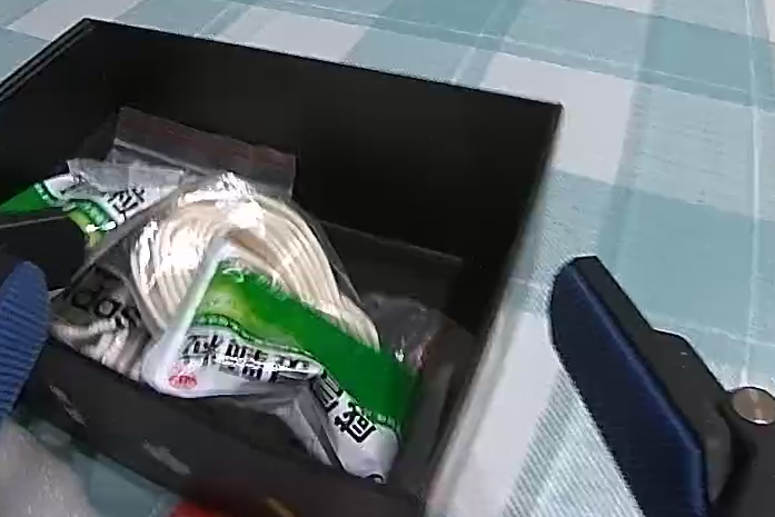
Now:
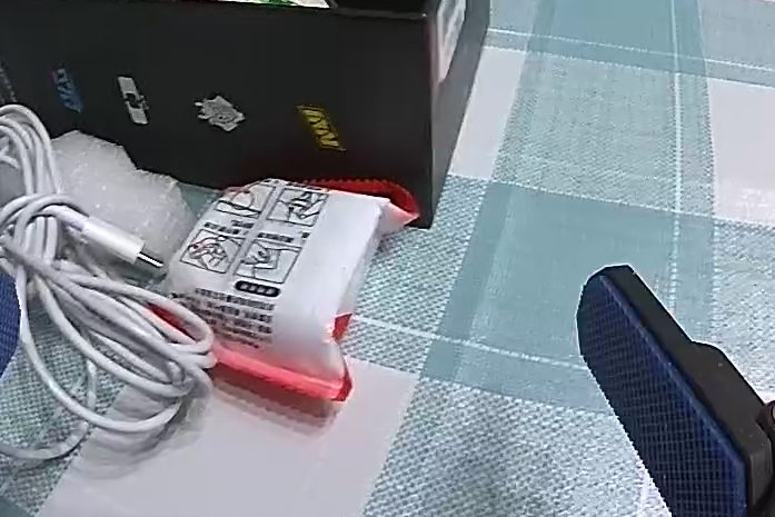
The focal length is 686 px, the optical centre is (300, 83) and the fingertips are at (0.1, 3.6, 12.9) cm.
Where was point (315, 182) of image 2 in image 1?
out of view
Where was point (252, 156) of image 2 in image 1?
[205, 488]
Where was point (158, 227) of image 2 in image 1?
out of view
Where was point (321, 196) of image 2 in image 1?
out of view
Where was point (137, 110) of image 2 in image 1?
[74, 412]
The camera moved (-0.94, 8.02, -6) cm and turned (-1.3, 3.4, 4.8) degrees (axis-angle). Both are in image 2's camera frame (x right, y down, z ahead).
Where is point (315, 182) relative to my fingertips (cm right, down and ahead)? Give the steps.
Same point in image 1: out of view, so can't triangulate
Estimated depth: about 20.5 cm
Right of the camera = (x - centre x) * depth / focal length = (315 - 300) * 20.5 / 686 = 0.4 cm
Down from the camera = (y - centre y) * depth / focal length = (182 - 83) * 20.5 / 686 = 3.0 cm
From the fingertips = (right, down, depth) - fingertips = (0.4, 3.0, 20.5) - (0.1, 3.6, 12.9) = (0.3, -0.6, 7.6) cm
Is that point where the fingertips would close? no
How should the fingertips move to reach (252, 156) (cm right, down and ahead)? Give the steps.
Same point in image 1: (205, 488)
Lens distortion: too large to triangulate
Estimated depth: about 21.1 cm
Right of the camera = (x - centre x) * depth / focal length = (252 - 300) * 21.1 / 686 = -1.5 cm
Down from the camera = (y - centre y) * depth / focal length = (156 - 83) * 21.1 / 686 = 2.2 cm
From the fingertips = (right, down, depth) - fingertips = (-1.5, 2.2, 21.1) - (0.1, 3.6, 12.9) = (-1.6, -1.4, 8.2) cm
Is that point where the fingertips would close? no
